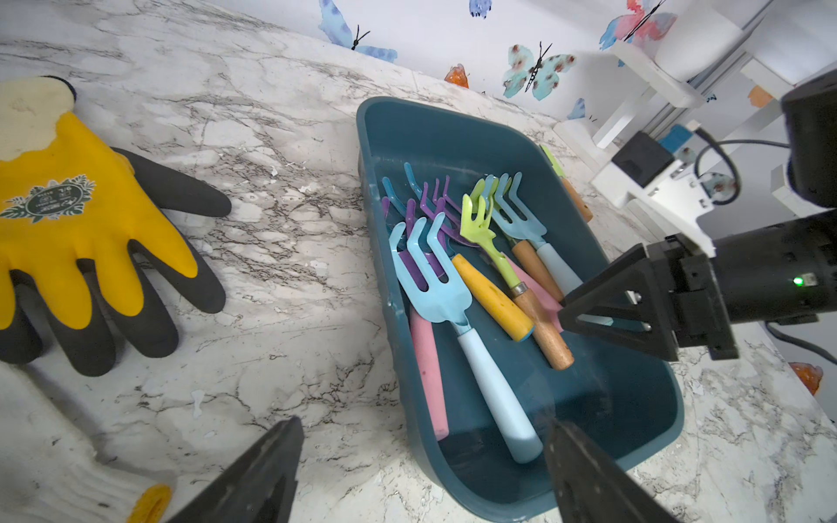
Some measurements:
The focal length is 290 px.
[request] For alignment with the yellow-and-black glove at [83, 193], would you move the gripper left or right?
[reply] left
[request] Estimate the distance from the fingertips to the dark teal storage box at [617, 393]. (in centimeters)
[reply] 27.9 cm
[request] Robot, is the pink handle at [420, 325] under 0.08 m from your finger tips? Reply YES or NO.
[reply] NO
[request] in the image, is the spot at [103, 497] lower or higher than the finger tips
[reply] lower
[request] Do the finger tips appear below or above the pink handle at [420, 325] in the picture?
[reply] below
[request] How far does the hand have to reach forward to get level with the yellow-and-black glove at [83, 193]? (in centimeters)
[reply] 13.7 cm
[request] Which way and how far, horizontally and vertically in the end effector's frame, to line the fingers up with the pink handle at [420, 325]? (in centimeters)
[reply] left: 0.2 cm and down: 6.4 cm
